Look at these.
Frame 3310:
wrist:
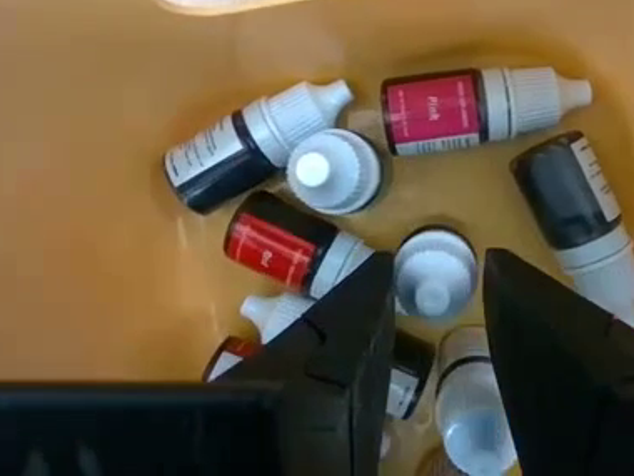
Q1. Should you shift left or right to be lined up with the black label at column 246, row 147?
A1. left

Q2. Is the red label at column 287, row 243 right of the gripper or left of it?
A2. left

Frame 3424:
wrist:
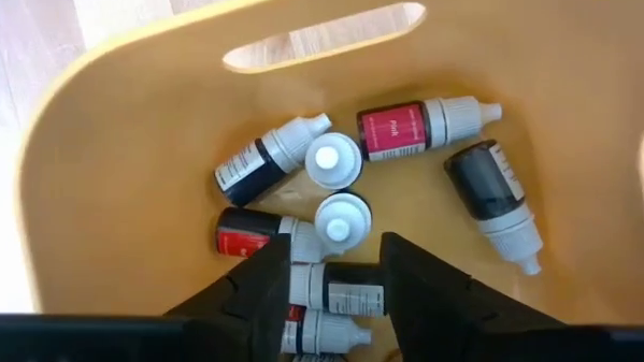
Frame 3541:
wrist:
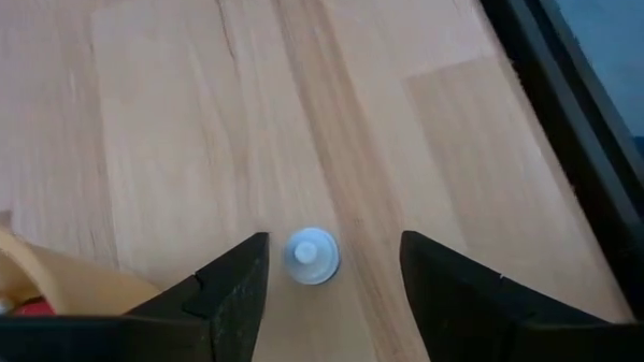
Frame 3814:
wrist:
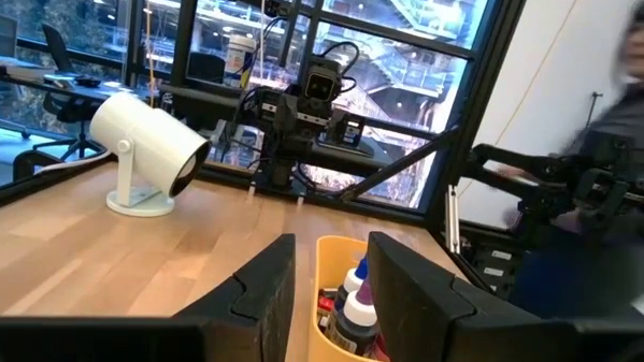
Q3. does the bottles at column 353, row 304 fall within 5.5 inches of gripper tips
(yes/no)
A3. no

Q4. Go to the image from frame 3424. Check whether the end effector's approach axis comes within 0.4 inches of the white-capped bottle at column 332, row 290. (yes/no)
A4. no

